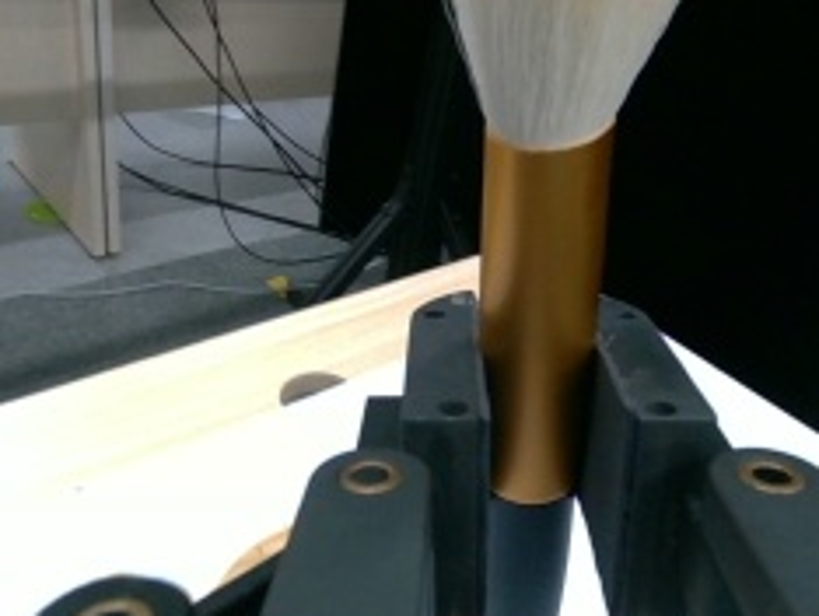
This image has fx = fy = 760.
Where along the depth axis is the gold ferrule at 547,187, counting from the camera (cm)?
8.2 centimeters
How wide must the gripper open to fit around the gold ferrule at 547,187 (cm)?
1.4 centimeters
